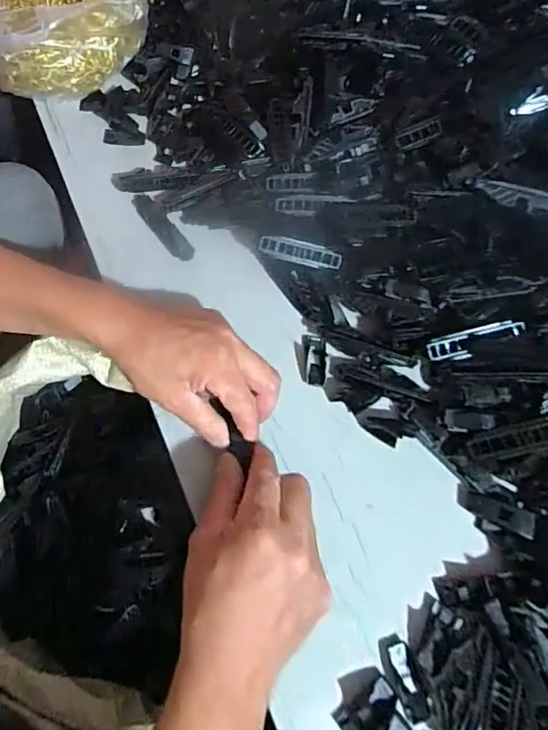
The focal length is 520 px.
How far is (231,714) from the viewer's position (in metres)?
0.352

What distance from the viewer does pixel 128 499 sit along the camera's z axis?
1.796 feet

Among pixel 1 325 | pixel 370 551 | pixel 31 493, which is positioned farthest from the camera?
pixel 31 493

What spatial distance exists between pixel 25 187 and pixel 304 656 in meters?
0.451

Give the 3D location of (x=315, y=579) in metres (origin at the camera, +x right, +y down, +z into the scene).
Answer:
(0.017, 0.121, 0.375)

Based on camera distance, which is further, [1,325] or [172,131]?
[172,131]

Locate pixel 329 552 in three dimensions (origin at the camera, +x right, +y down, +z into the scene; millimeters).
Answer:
(32, 126, 450)

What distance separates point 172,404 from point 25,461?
25.2cm

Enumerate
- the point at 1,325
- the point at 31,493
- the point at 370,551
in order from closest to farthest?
the point at 1,325 → the point at 370,551 → the point at 31,493

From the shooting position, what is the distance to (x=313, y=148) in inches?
19.11

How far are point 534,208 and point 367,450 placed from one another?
0.238 metres

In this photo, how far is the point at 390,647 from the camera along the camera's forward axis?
1.446 feet

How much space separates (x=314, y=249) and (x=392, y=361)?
4.45 inches

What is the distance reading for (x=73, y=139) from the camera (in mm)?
473

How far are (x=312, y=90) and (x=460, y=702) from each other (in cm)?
48.6

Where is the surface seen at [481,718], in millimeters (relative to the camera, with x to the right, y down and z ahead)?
(118, 205, 431)

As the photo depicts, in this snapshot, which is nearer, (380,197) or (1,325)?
(1,325)

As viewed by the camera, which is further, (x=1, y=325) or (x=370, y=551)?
(x=370, y=551)

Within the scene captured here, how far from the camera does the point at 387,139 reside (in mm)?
475

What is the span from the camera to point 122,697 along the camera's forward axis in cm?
47.1

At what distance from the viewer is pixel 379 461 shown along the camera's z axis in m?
0.471

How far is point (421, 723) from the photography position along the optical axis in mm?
435

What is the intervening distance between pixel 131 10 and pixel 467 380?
0.451 m
